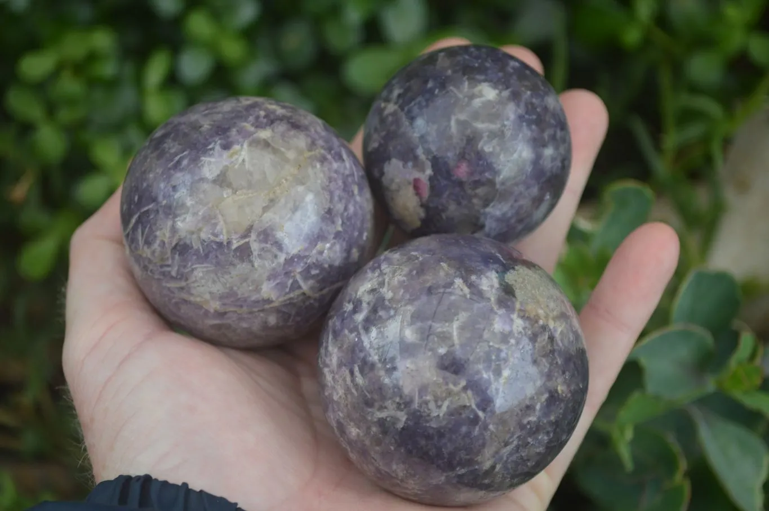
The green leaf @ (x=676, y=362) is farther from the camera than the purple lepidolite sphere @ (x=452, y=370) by 64 mm.
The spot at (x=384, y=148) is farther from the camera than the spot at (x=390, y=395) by 41 mm.
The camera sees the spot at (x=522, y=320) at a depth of 254 mm.
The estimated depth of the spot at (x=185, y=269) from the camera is 272 mm.
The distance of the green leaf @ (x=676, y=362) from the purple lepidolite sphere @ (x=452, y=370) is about 91 mm.
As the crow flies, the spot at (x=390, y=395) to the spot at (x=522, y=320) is 34 mm.
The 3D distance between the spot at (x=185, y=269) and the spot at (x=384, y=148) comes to 60 mm.
